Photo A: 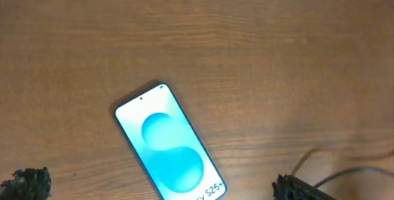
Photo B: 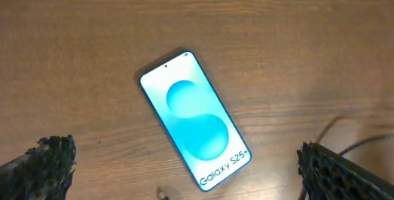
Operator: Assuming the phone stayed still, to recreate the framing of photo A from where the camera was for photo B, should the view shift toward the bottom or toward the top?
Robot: toward the top
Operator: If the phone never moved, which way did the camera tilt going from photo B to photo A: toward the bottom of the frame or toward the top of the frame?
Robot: toward the top of the frame
